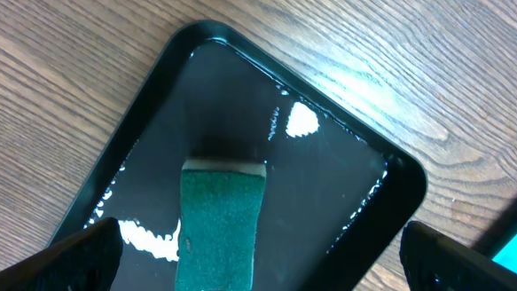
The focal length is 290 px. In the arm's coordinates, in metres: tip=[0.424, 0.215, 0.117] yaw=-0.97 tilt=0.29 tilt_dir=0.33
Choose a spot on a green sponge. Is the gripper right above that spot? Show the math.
Green sponge: at (222, 187)
Spot straight below the gripper: (247, 148)
Gap right in the picture ≈ -0.017 m
Gap up in the picture ≈ -0.018 m
Picture right, in the arm's axes = (cos(yaw), sin(yaw)) = (cos(-0.97), sin(-0.97)) = (0.565, -0.825)
Picture up, in the arm's axes = (-sin(yaw), cos(yaw)) = (0.825, 0.565)
Move = gap right × picture right + gap up × picture up = -0.017 × (0.565, -0.825) + (-0.018) × (0.825, 0.565) = (-0.024, 0.004) m
Target = tip + move = (0.424, 0.215) + (-0.024, 0.004) = (0.400, 0.219) m
Distance to move = √((-0.024)² + 0.004²) = 0.024 m
Lined up (within 0.02 m)? 0.024 ≥ 0.02, so no
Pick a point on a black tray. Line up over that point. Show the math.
Black tray: at (223, 104)
Spot straight below the gripper: (247, 148)
Gap right in the picture ≈ -0.018 m
Gap up in the picture ≈ 0.033 m
Picture right, in the arm's axes = (cos(yaw), sin(yaw)) = (cos(-0.97), sin(-0.97)) = (0.565, -0.825)
Picture up, in the arm's axes = (-sin(yaw), cos(yaw)) = (0.825, 0.565)
Move = gap right × picture right + gap up × picture up = -0.018 × (0.565, -0.825) + 0.033 × (0.825, 0.565) = (0.017, 0.033) m
Target = tip + move = (0.424, 0.215) + (0.017, 0.033) = (0.441, 0.248) m
Distance to move = √(0.017² + 0.033²) = 0.037 m
Already lined up (within 0.02 m)? 0.037 ≥ 0.02, so no
